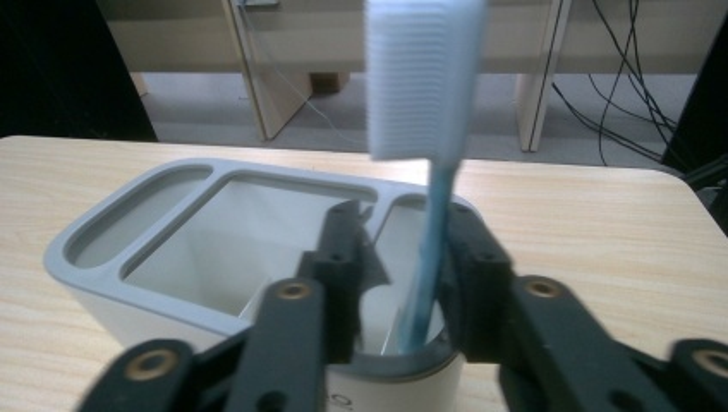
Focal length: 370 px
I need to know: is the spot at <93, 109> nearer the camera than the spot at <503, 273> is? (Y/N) N
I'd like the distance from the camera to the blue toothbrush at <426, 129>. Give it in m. 0.07m
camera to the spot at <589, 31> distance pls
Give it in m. 1.21m
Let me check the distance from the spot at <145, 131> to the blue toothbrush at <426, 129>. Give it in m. 1.58m
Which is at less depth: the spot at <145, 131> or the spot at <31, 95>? the spot at <31, 95>
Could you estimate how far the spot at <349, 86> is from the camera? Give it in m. 2.29m
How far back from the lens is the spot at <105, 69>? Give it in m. 1.23m
